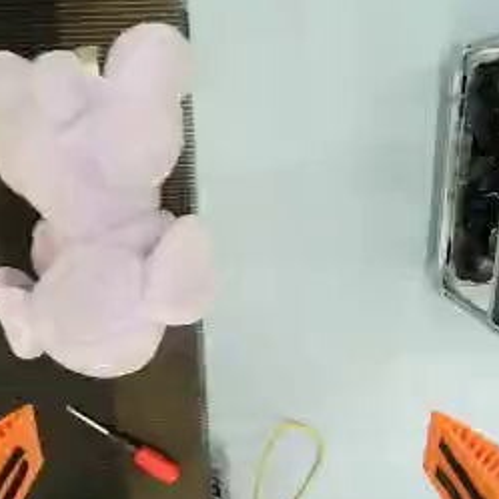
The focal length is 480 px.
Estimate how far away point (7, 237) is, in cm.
51.0
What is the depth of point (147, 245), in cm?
39.6
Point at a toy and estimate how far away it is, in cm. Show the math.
Location: (83, 141)
Endpoints: (72, 54), (108, 375)
Size in pixels = √((108 - 72)² + (375 - 54)²) = 323 px
Physical size ≈ 24.1 cm
Distance = focal length · physical size / size in pixels = 480 · 24.1 / 323 = 35.8 cm
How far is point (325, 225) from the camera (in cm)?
116.2
